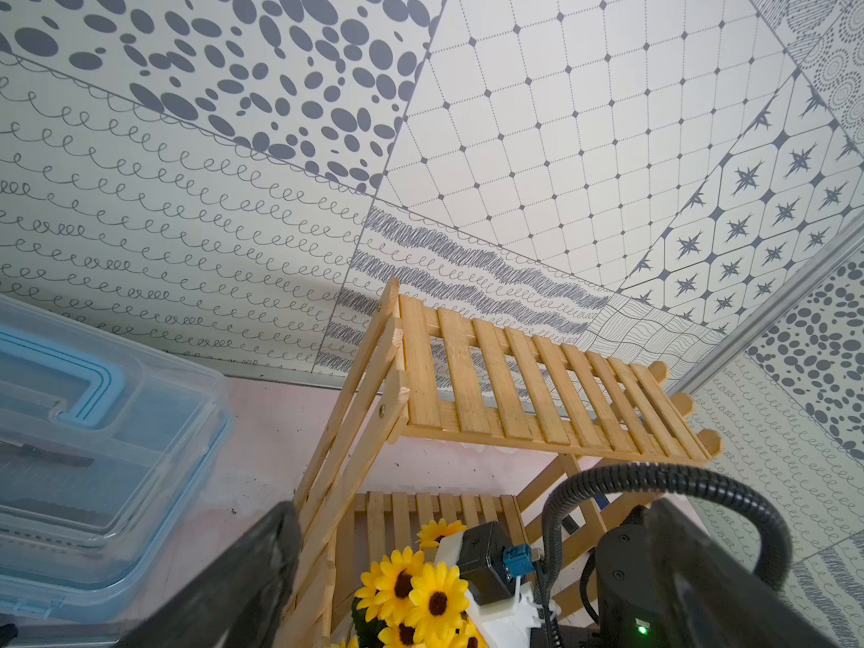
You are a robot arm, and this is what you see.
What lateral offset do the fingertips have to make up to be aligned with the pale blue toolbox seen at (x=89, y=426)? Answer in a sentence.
Seen from the wrist camera, the pale blue toolbox seen at (x=89, y=426) is offset from the fingertips by 26.2 centimetres left.

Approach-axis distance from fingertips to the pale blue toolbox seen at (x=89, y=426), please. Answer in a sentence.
Looking down the gripper's axis, the fingertips are behind the pale blue toolbox seen at (x=89, y=426) by 12.7 centimetres.

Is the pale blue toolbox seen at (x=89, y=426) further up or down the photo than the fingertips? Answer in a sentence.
In the photo, the pale blue toolbox seen at (x=89, y=426) appears further up.

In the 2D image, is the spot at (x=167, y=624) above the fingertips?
No.

